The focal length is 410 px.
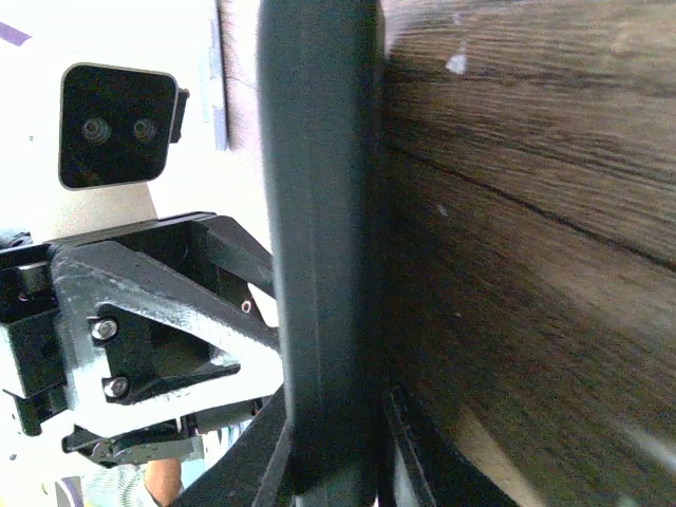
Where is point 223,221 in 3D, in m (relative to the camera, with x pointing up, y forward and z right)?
(0.014, 0.182, -0.050)

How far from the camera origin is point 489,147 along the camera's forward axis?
7.6cm

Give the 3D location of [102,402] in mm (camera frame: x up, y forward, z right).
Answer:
(-47, 128, -73)

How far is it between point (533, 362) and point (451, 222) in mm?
33

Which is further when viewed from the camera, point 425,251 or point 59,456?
point 59,456

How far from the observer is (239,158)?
1.041 ft

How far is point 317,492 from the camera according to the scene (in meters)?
0.069

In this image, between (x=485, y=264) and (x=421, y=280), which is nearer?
(x=485, y=264)

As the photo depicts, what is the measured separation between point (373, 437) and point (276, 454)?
1.7 cm

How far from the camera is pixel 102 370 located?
12.5 cm

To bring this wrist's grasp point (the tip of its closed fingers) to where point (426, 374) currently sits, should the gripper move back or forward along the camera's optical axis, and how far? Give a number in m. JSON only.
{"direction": "forward", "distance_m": 0.017}

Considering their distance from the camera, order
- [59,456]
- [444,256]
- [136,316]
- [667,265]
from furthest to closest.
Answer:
[59,456] → [136,316] → [444,256] → [667,265]

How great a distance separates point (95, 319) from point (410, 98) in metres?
0.108

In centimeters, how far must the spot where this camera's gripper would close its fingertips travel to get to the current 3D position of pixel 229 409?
31.6

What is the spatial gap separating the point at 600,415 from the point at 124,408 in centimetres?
12.6

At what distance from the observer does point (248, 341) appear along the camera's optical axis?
0.385 ft

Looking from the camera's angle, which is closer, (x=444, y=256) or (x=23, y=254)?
(x=444, y=256)

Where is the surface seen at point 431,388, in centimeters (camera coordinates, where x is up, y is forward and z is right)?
(-3.6, 11.1, 2.6)

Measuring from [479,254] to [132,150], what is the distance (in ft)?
0.423

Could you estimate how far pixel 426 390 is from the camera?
0.114 meters

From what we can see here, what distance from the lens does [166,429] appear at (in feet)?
1.136

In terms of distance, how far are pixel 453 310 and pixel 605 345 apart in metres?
0.037

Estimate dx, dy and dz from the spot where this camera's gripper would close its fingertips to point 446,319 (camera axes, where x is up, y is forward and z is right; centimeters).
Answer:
(1.9, 0.4, 2.5)

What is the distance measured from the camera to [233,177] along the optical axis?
1.184ft

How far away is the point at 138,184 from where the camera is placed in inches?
6.94

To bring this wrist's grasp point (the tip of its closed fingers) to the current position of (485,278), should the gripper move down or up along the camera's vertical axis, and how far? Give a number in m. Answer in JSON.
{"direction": "up", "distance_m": 0.029}

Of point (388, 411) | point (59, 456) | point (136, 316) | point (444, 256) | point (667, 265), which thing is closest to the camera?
point (667, 265)
